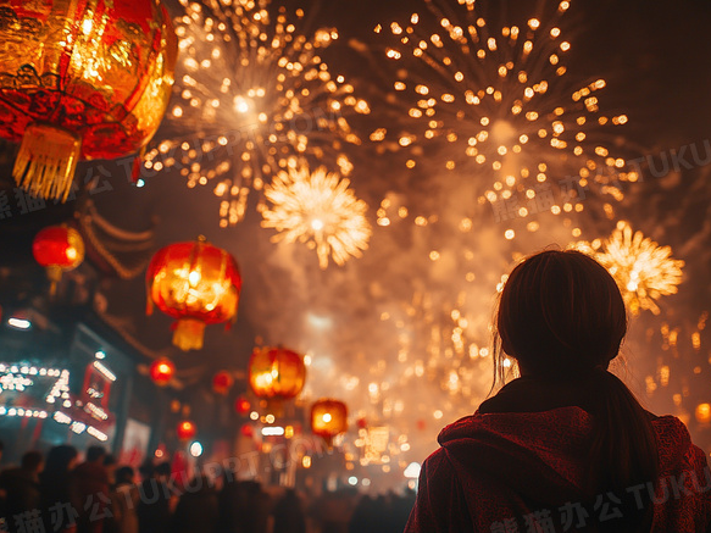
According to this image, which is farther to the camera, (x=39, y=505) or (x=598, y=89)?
(x=598, y=89)

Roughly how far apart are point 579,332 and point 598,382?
122mm

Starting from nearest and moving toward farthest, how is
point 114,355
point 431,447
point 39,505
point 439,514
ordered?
point 439,514, point 39,505, point 114,355, point 431,447

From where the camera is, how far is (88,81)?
10.9 ft

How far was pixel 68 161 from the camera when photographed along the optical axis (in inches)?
136

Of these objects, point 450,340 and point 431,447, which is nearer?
point 450,340

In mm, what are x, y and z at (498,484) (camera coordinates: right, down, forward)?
(311, 474, 1227)

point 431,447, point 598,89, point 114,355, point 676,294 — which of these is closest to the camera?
point 598,89

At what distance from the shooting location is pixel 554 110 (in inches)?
331

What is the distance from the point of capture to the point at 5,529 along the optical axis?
5.45m

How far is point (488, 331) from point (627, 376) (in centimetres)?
45

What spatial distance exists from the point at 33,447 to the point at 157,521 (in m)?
5.17

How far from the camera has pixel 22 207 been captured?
9027 millimetres

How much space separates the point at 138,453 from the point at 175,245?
38.8 ft

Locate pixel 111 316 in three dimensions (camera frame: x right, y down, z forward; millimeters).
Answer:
(-5360, 1106, 13225)

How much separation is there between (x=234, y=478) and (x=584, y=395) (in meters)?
8.08

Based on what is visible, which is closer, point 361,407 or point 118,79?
point 118,79

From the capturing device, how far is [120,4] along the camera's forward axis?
349 cm

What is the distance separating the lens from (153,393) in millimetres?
17666

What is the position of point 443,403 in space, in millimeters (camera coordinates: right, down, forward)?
(6053, 9348, 39008)

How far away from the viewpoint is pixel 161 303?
636 cm

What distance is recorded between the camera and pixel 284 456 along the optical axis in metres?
26.6

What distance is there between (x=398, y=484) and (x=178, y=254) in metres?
55.1
